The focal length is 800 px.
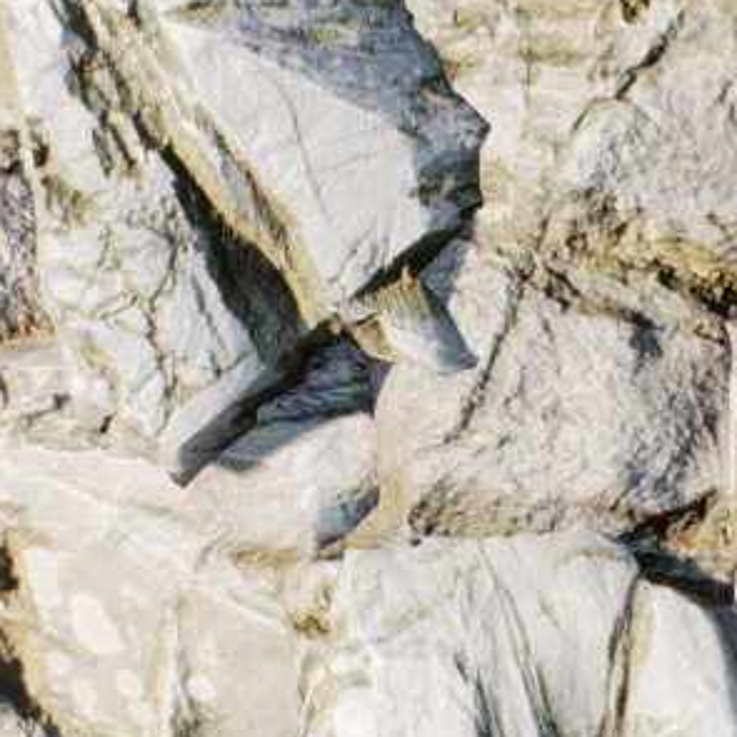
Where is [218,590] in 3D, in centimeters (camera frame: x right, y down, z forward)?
(-168, 251, 895)

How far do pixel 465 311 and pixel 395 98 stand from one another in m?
2.13

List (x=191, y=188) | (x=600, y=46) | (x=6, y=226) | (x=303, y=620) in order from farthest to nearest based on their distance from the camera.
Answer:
(x=6, y=226) > (x=303, y=620) > (x=191, y=188) > (x=600, y=46)

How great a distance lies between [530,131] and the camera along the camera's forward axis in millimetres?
7610

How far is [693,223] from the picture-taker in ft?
24.2

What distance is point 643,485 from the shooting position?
7621 millimetres

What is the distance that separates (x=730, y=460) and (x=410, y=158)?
4.07m

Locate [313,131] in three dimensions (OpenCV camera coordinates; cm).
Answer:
(-51, -221, 755)

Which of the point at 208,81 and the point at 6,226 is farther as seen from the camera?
the point at 6,226

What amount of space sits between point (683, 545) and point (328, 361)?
4.05 meters

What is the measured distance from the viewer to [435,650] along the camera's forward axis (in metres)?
7.77

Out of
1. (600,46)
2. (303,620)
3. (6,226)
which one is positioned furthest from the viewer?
(6,226)

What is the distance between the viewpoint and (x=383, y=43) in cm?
794

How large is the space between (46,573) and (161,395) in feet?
9.68

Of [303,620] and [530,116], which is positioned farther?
[303,620]

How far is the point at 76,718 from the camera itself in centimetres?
946

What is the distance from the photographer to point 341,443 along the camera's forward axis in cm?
859

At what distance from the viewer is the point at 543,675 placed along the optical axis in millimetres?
7628

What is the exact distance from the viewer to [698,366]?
24.6ft

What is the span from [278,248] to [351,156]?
1.19 meters

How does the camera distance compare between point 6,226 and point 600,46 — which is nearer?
point 600,46

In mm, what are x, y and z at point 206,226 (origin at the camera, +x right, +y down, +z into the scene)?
(-1595, -1393, 7940)

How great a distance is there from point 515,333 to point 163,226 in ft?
11.8
